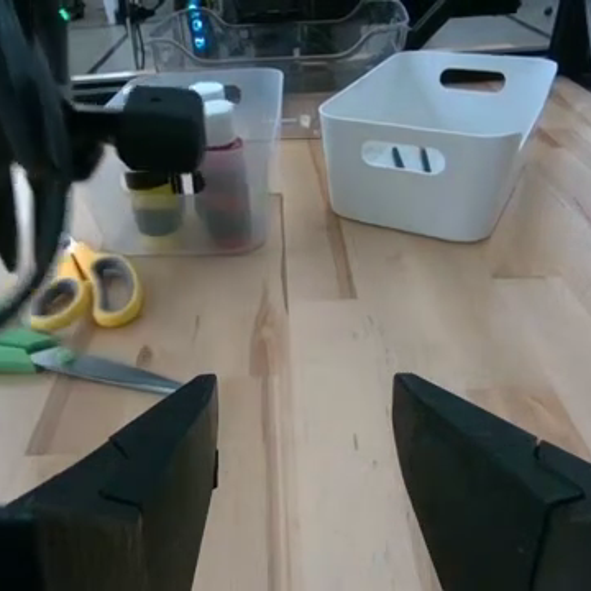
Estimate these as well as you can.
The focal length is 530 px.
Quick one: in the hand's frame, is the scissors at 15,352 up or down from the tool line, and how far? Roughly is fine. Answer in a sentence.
The up/down move of the end effector in its own frame that lines it up with the scissors at 15,352 is 77 mm down.
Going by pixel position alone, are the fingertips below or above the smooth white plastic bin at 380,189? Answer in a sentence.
In the picture, the fingertips are below the smooth white plastic bin at 380,189.
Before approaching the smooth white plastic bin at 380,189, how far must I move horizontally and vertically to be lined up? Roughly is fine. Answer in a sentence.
For a straight-on approach to the smooth white plastic bin at 380,189, shift the end effector 74 mm to the right and 1 mm up.
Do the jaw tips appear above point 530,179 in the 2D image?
No.
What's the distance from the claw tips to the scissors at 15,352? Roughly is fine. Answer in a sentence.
Distance from the claw tips to the scissors at 15,352 is estimated at 248 mm.
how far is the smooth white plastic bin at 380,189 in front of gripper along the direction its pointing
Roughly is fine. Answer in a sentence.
Ignoring sideways offset, the smooth white plastic bin at 380,189 is ahead of the fingertips along the approach axis by 285 mm.
